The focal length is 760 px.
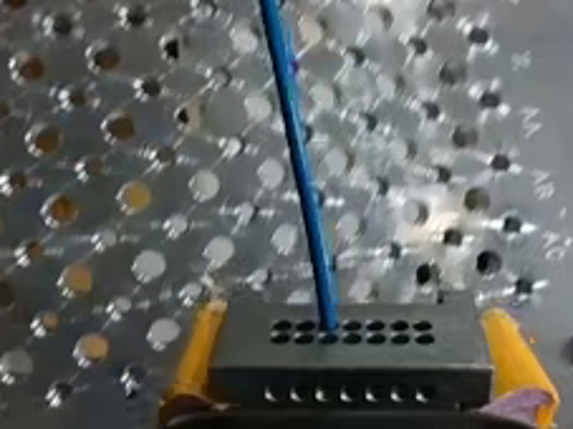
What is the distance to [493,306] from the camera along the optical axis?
0.762 ft

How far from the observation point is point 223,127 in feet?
0.723

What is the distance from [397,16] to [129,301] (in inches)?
4.51

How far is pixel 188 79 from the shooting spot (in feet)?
0.718

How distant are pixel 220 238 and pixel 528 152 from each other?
9.9 cm

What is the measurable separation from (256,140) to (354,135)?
0.096 ft

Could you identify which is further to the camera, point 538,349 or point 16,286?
point 538,349

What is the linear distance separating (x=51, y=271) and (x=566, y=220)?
6.09 inches

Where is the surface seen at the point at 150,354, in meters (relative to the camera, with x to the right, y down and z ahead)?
(-0.038, 0.040, 0.218)

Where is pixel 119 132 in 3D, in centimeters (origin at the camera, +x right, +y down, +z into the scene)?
(-4.7, -2.3, 21.8)

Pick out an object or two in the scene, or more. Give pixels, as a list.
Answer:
- blue cable (289,114)
- connector (349,369)

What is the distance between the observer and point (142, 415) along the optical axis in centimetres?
21.8

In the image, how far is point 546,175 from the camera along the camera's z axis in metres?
0.234

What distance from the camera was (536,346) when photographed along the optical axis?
0.233 metres

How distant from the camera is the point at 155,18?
0.218 metres

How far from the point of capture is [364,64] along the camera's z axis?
226mm
